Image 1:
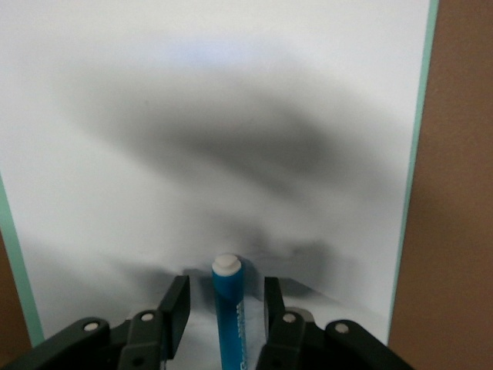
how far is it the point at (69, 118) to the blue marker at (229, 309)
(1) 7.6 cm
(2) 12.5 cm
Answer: (2) 12.5 cm
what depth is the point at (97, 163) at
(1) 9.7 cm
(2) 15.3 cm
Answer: (2) 15.3 cm
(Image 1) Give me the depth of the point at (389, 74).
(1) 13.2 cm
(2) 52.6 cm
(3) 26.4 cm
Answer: (1) 13.2 cm
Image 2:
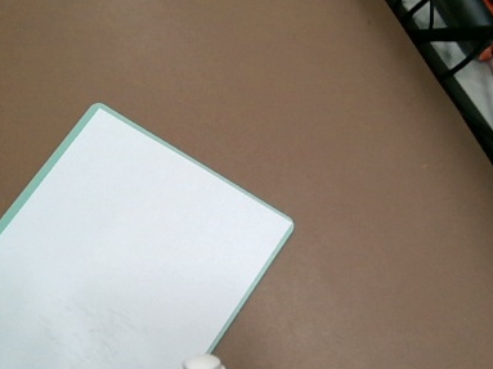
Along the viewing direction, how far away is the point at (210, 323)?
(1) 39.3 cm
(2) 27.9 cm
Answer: (1) 39.3 cm
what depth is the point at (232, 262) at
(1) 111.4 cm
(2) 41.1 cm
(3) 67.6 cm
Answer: (2) 41.1 cm
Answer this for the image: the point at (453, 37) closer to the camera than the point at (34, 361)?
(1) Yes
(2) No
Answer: (2) No
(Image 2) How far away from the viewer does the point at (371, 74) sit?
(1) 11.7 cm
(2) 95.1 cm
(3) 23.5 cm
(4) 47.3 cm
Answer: (4) 47.3 cm
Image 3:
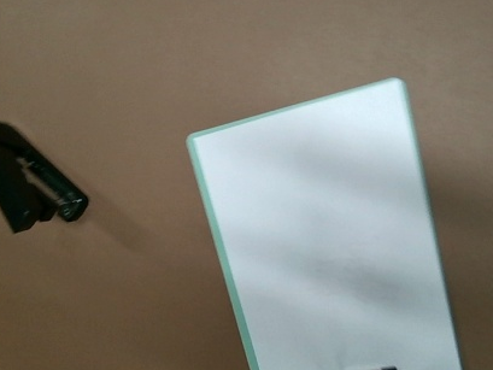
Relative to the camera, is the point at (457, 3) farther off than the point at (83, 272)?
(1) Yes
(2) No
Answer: (2) No
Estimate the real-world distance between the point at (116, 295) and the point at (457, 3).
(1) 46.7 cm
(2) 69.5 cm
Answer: (1) 46.7 cm
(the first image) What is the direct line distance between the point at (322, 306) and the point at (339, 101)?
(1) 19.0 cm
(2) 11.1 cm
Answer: (2) 11.1 cm
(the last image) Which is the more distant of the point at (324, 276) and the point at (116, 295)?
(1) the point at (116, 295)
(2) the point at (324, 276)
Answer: (1) the point at (116, 295)
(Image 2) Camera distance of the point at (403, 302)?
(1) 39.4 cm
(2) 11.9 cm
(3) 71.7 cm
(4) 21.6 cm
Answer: (1) 39.4 cm
